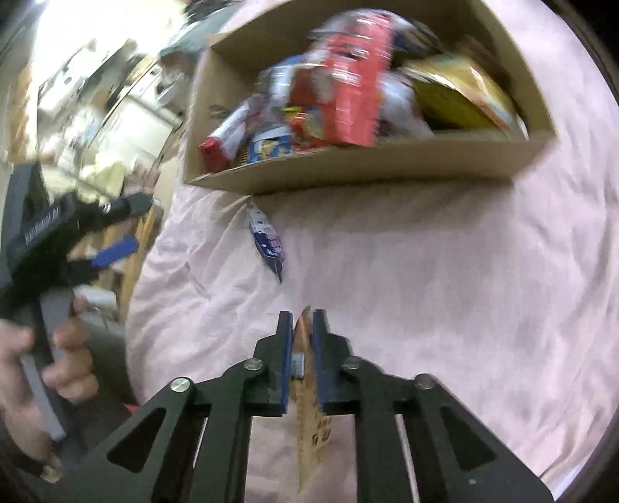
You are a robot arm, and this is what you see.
Locate the cardboard box and estimate the distance from the camera (inches).
x=348, y=170, 5.9 inches

If you stretched a string from the spot at x=426, y=132 straight to the spot at x=269, y=362, how long would it be? Use a full sentence.
As the crow flies, the spot at x=426, y=132 to the spot at x=269, y=362 is 6.2 inches.

Less than 40 inches between the lens and the spot at x=134, y=138? (yes/no)
no

